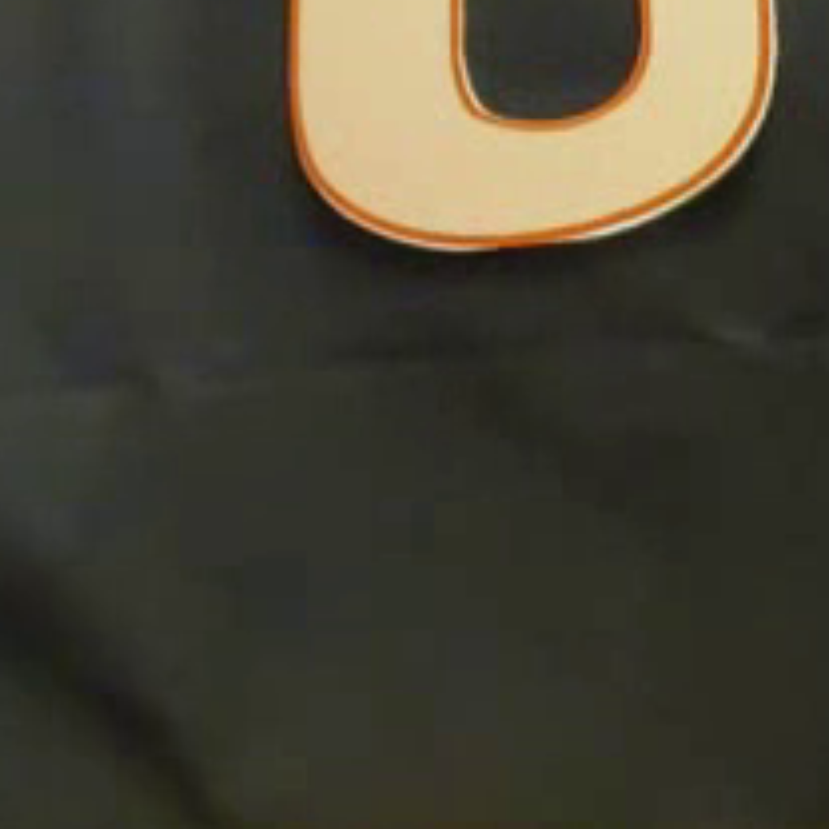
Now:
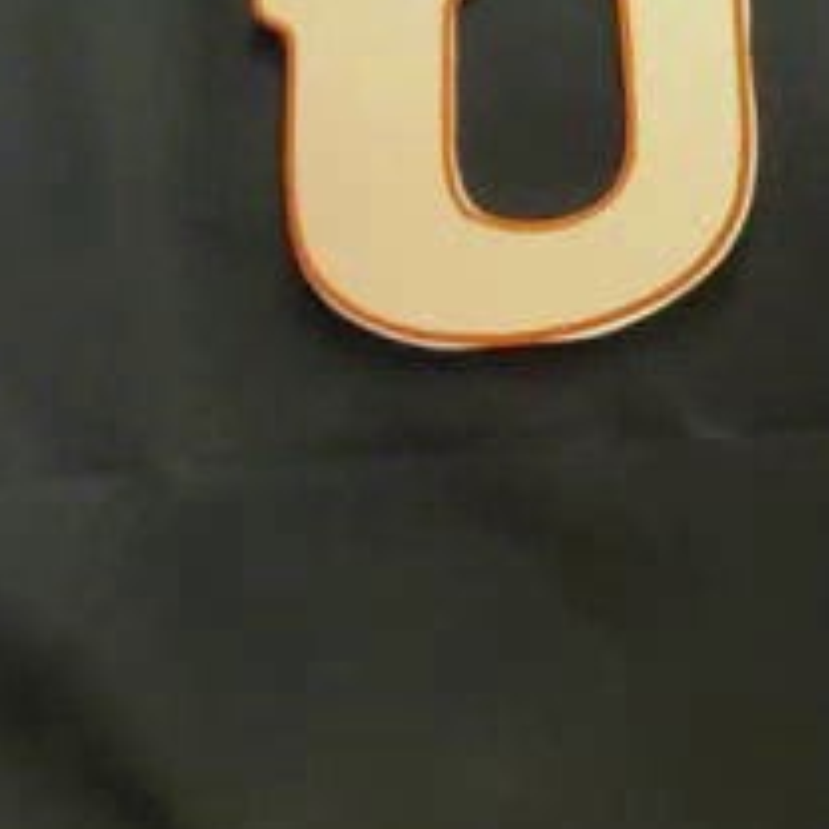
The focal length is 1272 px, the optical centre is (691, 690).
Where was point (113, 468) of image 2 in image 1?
[112, 382]
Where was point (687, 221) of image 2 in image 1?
[705, 117]
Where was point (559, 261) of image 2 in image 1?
[574, 159]
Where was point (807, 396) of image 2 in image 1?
out of view
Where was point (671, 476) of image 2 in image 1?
[689, 382]
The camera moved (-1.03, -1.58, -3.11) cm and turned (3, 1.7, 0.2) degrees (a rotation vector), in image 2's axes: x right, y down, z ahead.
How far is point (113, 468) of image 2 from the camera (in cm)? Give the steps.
Same point in image 1: (112, 382)
Lens distortion: too large to triangulate
Estimated depth ~ 68.2 cm
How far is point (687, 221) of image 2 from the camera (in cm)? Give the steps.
Same point in image 1: (705, 117)
Lens distortion: too large to triangulate
Estimated depth ~ 65.8 cm
